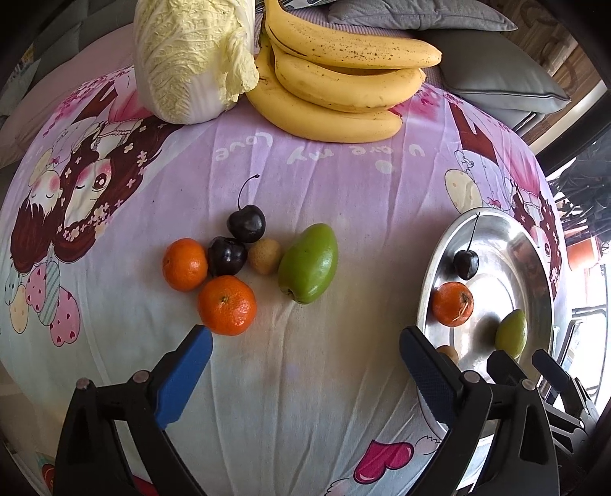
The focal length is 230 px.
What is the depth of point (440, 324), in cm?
17.6
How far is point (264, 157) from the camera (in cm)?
19.3
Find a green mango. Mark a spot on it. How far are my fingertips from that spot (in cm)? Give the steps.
Where the fingertips would meet: at (304, 323), depth ≈ 13.1 cm
Green mango: at (306, 271), depth ≈ 14.8 cm
Forward = object depth - fingertip depth = 14.8 - 13.1 = 1.7 cm
Right of the fingertips ≈ 0.1 cm
Down from the fingertips ≈ -2.9 cm
Straight-line distance = sqrt(forward^2 + right^2 + down^2) = sqrt(1.7^2 + 0.1^2 + (-2.9)^2) = 3.4 cm
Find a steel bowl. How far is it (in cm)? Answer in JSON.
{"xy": [497, 243], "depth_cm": 19.5}
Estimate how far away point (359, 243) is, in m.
0.184
